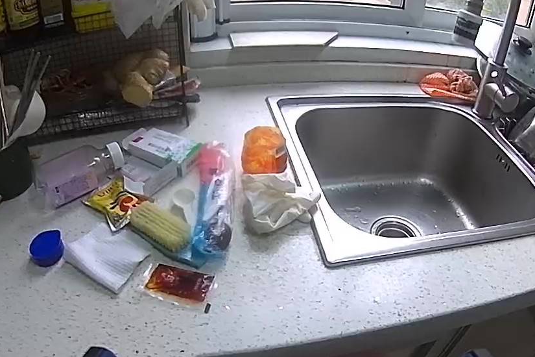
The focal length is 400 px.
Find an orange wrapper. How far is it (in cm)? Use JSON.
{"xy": [264, 140], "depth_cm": 49.6}
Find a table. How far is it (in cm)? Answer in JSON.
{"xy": [32, 350], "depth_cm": 33.1}
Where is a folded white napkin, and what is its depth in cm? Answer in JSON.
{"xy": [104, 256], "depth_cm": 41.5}
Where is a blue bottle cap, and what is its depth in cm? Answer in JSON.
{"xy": [47, 247], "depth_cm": 40.3}
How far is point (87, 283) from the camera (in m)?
0.393
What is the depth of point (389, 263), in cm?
43.2
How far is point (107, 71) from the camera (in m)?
0.602
